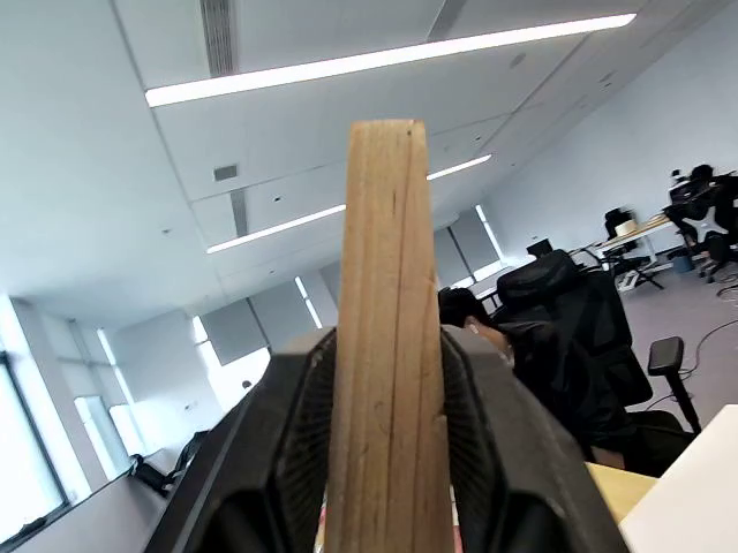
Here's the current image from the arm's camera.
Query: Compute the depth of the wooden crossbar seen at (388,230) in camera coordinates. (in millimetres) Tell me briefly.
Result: I'd estimate 100 mm.
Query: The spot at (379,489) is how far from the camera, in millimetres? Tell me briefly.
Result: The camera is 81 mm from the spot at (379,489).
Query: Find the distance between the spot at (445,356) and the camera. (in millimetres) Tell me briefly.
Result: Close to 86 mm.
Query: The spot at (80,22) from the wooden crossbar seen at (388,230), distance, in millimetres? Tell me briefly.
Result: That's roughly 2075 mm.
